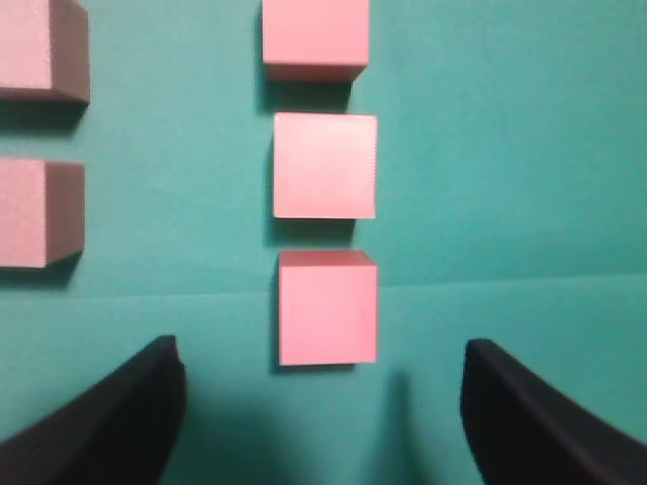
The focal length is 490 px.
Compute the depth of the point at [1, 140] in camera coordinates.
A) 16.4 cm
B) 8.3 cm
A)
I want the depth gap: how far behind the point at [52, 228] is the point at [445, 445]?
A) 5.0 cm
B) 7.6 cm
A)
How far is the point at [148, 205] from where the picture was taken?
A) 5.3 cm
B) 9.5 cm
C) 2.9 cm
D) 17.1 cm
D)
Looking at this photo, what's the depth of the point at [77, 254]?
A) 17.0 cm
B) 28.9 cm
A)
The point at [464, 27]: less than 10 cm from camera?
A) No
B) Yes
A)
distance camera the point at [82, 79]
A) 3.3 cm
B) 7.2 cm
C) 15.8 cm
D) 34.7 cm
C)
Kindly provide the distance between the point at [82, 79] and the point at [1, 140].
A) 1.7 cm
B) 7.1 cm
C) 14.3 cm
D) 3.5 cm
D)
